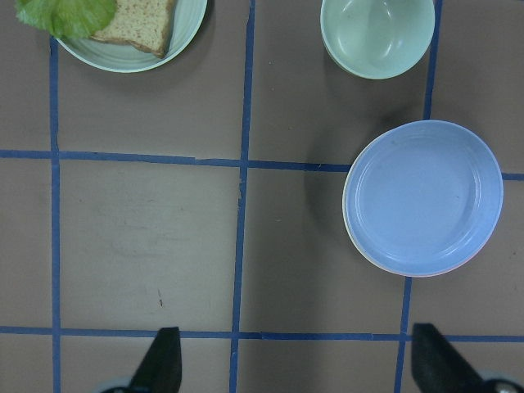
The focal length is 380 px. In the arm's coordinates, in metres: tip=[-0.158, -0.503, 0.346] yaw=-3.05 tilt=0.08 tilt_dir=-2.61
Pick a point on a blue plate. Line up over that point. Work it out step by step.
Blue plate: pixel (422, 196)
Spot straight below the gripper: (255, 220)
Offset right in the picture ~ 0.228 m
Offset up in the picture ~ 0.025 m
Picture right, in the arm's axes = (cos(yaw), sin(yaw)) = (cos(-3.05), sin(-3.05)) = (-0.996, -0.091)
Picture up, in the arm's axes = (-sin(yaw), cos(yaw)) = (0.091, -0.996)
Move = offset right * picture right + offset up * picture up = 0.228 * (-0.996, -0.091) + 0.025 * (0.091, -0.996) = (-0.225, -0.046) m
Target = tip + move = (-0.158, -0.503) + (-0.225, -0.046) = (-0.383, -0.549) m
Length of the move = sqrt((-0.225)**2 + (-0.046)**2) = 0.230 m
Already lined up (within 0.02 m)? 0.230 >= 0.02, so no
